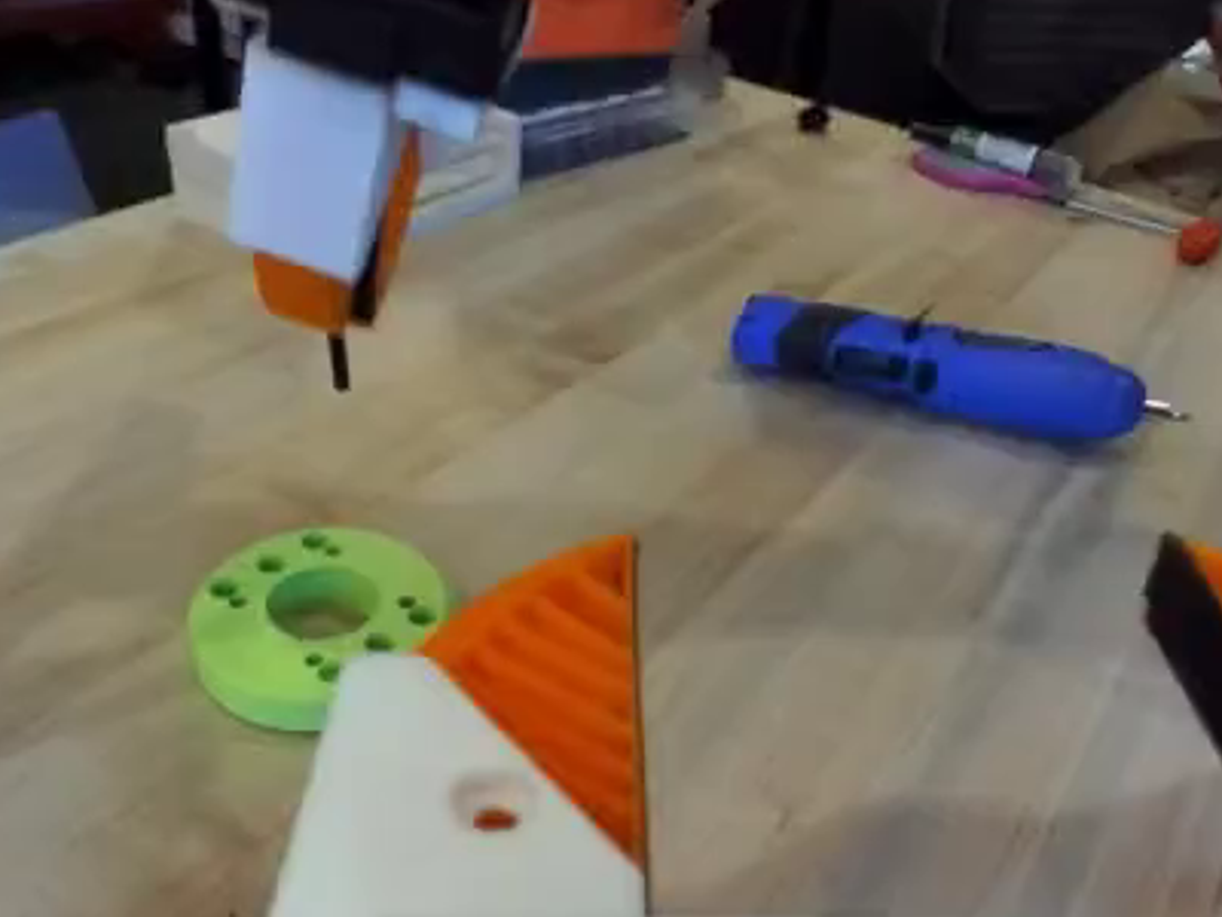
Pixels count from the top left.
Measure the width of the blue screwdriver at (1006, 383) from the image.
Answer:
4.3 cm
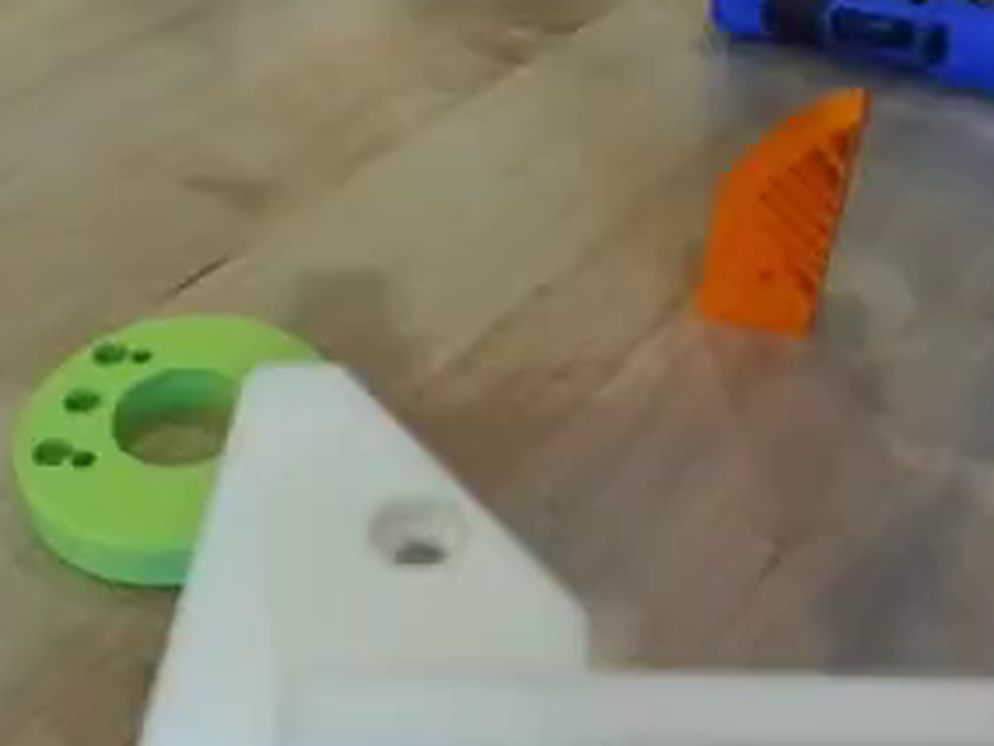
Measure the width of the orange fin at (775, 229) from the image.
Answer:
3.7 cm
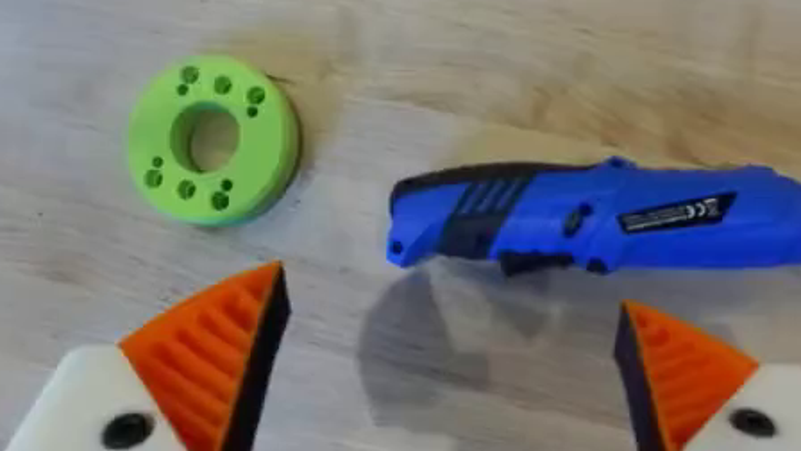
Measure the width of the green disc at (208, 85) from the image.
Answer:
9.0 cm
